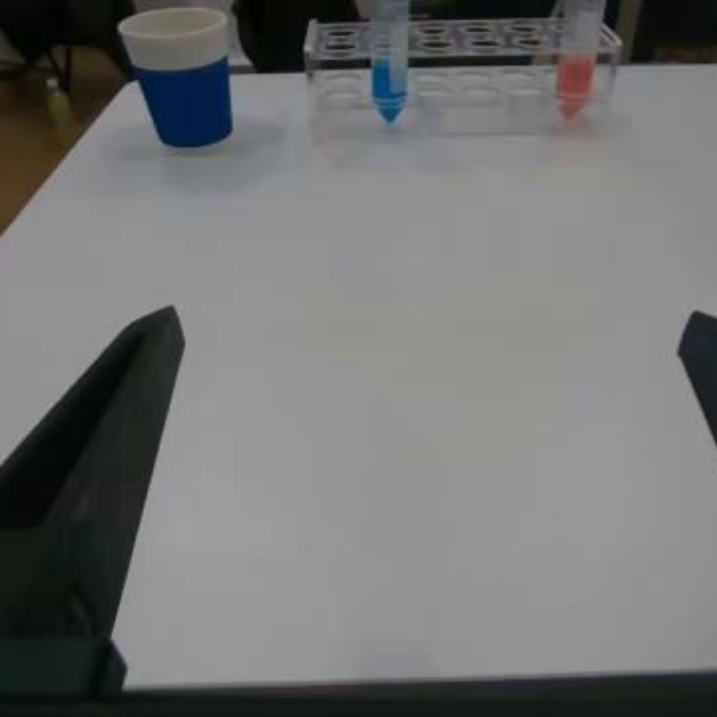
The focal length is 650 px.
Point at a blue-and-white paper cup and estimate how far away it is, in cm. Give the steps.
Pixel: (174, 38)
Opposite edges: (137, 79), (227, 76)
Span in the image = √((227 − 137)² + (79 − 76)²) = 90 px
Physical span ≈ 6.4 cm
Distance from the camera = focal length × physical span ÷ span in the image = 650 × 6.4 ÷ 90 = 46.2 cm
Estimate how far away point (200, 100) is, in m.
0.473
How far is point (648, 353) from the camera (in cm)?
32.8
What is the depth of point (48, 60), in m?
2.781
